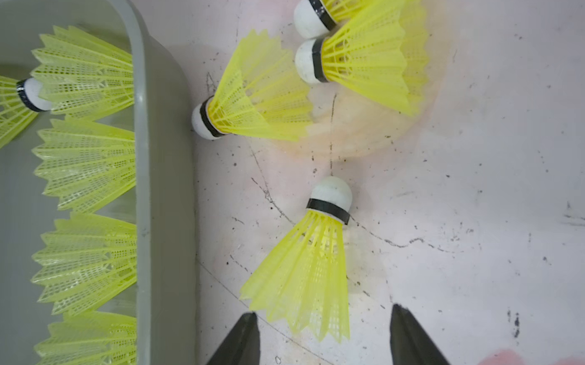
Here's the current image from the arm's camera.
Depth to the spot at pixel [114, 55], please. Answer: 20.6 centimetres.
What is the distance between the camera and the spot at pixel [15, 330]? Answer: 27.8 centimetres.
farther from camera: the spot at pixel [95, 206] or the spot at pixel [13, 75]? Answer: The spot at pixel [13, 75].
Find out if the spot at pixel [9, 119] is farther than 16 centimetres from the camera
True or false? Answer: True.
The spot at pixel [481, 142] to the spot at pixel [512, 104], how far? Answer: 2.7 centimetres.
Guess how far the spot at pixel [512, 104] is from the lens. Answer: 15.0 centimetres.
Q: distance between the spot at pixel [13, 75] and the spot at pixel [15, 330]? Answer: 21.0 centimetres.
